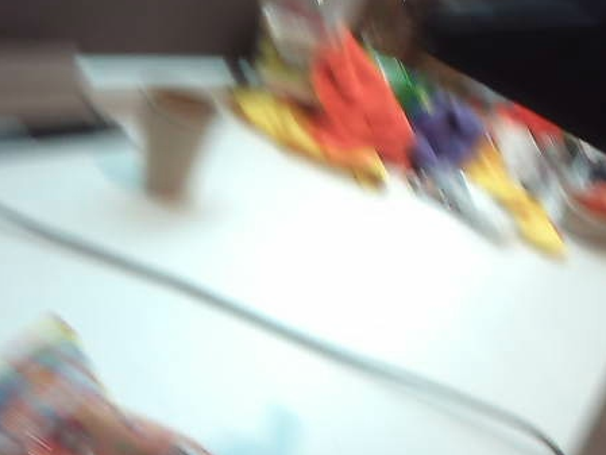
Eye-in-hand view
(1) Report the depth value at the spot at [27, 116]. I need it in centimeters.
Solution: 70.0 centimeters
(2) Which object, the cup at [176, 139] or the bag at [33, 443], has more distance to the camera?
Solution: the cup
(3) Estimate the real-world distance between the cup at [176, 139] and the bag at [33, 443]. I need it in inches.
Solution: 15.5 inches
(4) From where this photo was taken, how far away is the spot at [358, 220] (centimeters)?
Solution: 77.1 centimeters
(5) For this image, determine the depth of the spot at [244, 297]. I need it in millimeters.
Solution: 564 millimeters
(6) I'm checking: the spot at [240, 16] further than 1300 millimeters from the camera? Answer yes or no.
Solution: no
